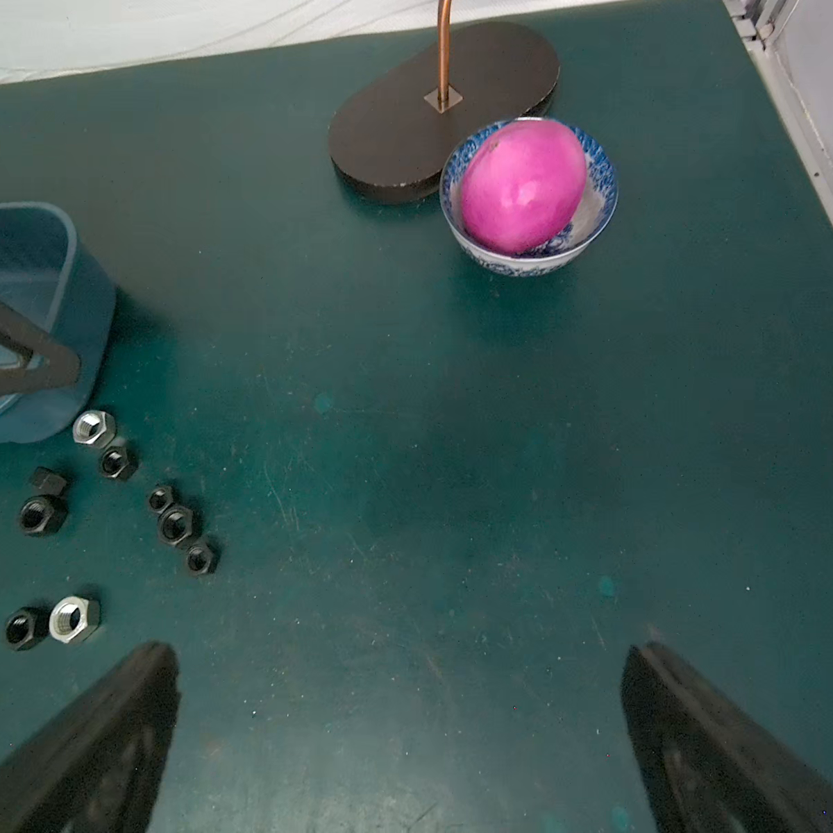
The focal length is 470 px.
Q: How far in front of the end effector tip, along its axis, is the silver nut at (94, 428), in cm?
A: 23.6 centimeters
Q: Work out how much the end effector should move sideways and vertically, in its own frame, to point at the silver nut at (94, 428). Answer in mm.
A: left: 219 millimeters, down: 78 millimeters
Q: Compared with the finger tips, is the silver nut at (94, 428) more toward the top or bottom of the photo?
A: top
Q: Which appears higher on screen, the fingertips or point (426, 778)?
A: the fingertips
